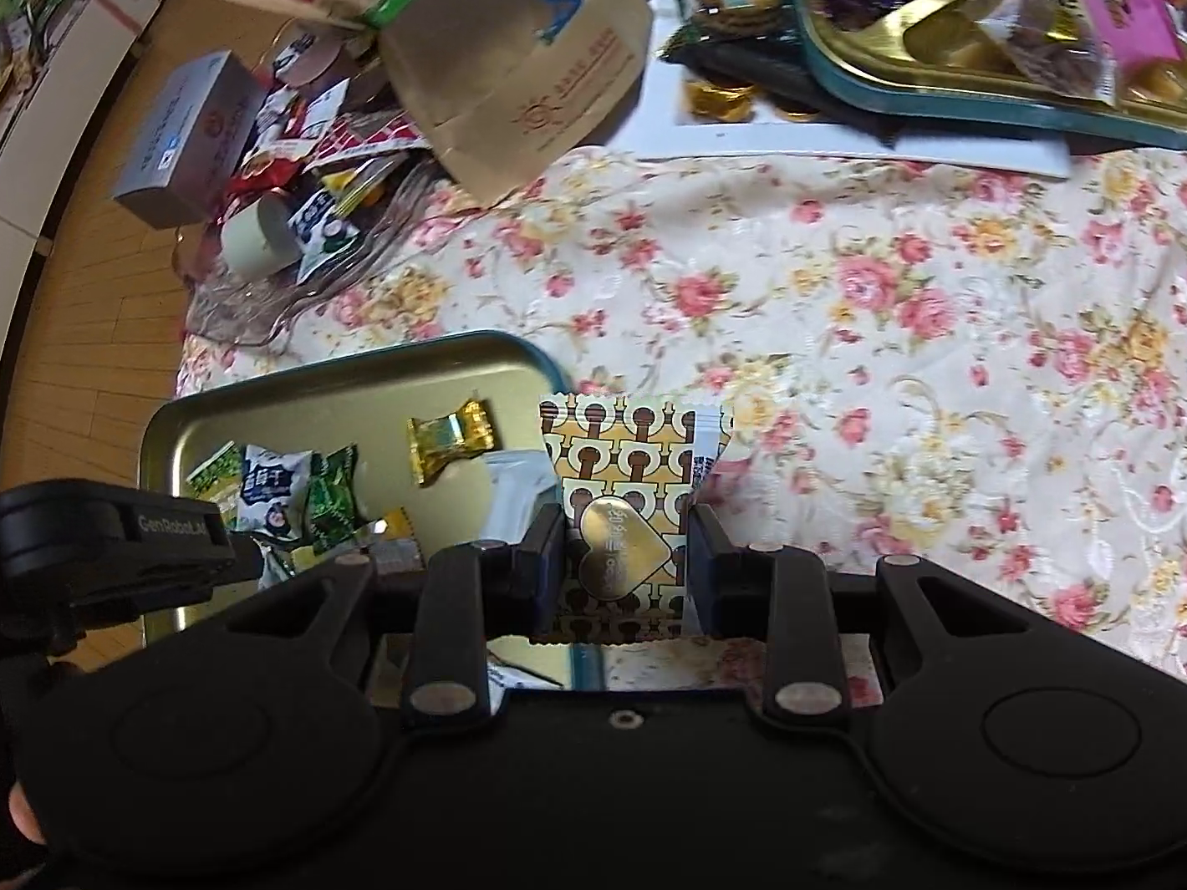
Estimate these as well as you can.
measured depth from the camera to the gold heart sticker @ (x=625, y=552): 13.2 centimeters
